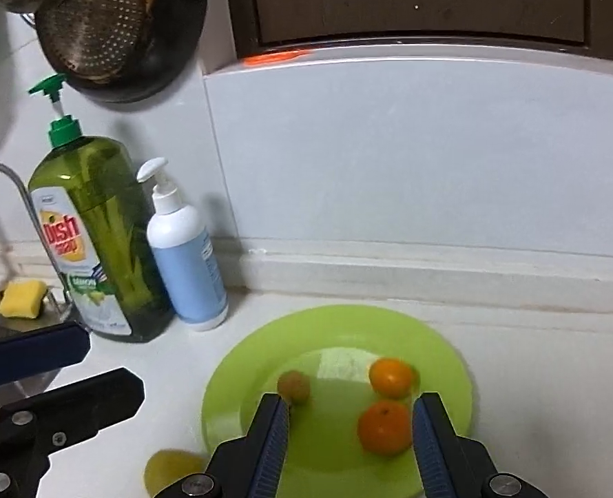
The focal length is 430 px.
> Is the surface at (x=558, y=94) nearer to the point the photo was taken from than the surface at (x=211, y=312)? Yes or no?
Yes.
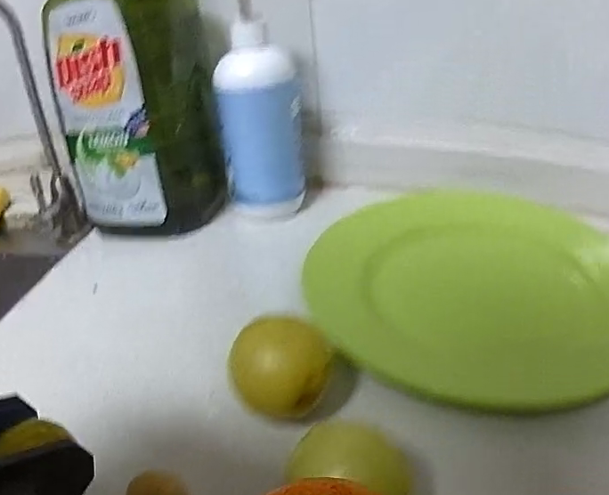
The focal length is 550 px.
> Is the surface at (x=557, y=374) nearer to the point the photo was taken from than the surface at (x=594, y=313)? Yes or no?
Yes.
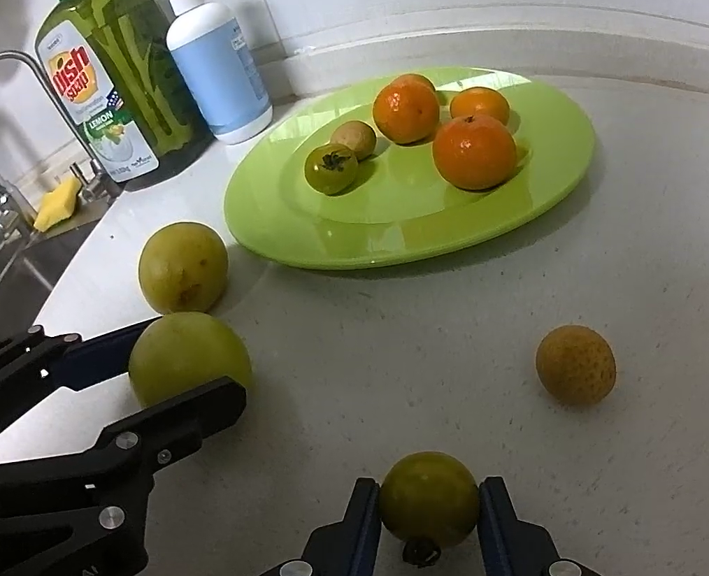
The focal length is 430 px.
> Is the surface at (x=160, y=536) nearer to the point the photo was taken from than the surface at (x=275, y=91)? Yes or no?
Yes.
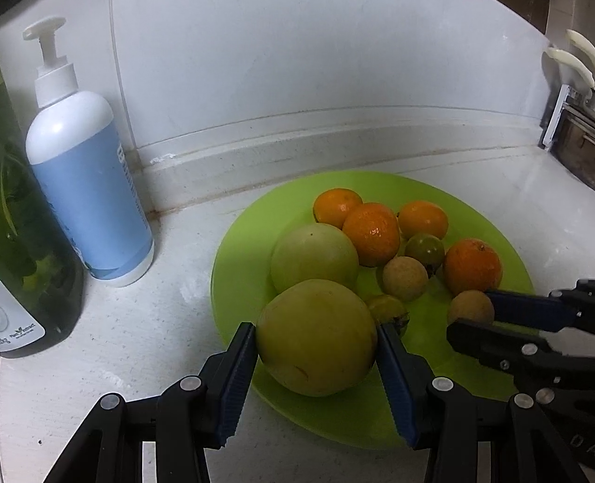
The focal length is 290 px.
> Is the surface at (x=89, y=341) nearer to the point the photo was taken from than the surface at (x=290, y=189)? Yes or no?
Yes.
